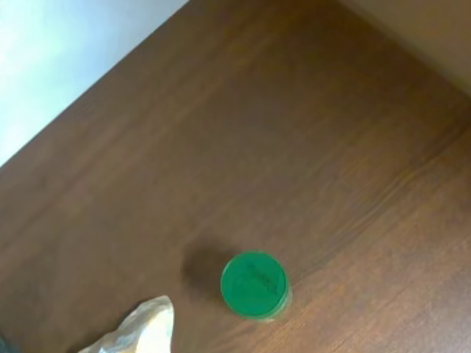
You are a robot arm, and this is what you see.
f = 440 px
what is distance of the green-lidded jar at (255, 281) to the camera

~0.436 metres

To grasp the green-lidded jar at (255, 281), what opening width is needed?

~0.068 metres

